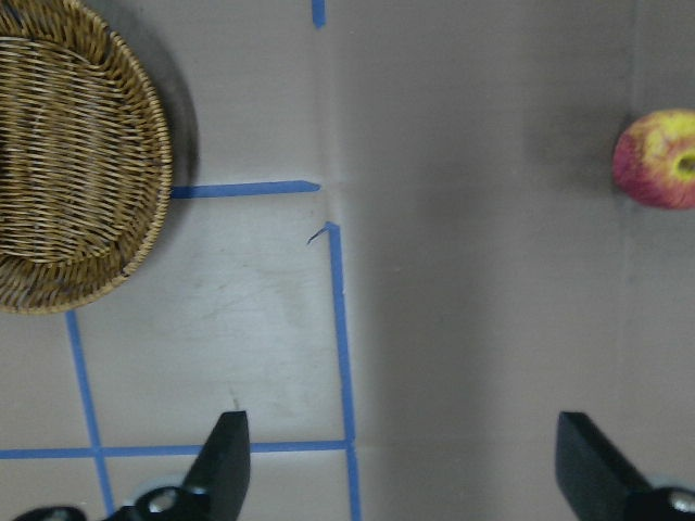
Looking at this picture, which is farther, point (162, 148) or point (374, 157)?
point (374, 157)

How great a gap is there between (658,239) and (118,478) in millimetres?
535

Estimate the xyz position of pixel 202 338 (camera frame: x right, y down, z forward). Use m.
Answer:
(-0.137, 0.069, 0.450)

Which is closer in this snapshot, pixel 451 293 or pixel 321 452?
pixel 451 293

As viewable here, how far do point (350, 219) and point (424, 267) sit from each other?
7.4cm

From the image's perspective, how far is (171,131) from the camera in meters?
0.404

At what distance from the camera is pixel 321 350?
17.69 inches

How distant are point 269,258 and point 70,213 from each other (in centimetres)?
16.9

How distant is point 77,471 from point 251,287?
0.262 meters

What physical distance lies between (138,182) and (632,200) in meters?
0.399

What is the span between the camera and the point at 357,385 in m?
0.457

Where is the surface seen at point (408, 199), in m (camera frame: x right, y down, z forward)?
(0.042, -0.050, 0.413)

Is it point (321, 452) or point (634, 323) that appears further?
point (321, 452)

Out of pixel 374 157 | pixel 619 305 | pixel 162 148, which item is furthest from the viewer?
pixel 619 305

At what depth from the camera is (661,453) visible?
46.8cm

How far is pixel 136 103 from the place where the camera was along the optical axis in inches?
15.14

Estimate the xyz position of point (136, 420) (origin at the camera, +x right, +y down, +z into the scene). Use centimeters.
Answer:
(-20.6, 15.0, 47.3)

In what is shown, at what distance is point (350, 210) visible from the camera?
416 mm

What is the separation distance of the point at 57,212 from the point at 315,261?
0.713 feet

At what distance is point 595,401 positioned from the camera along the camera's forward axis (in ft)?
1.494

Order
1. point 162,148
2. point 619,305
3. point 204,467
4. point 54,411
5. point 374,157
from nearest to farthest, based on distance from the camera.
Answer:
point 204,467, point 162,148, point 374,157, point 619,305, point 54,411

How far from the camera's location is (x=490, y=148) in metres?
0.400

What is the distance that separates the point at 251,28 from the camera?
0.383 metres
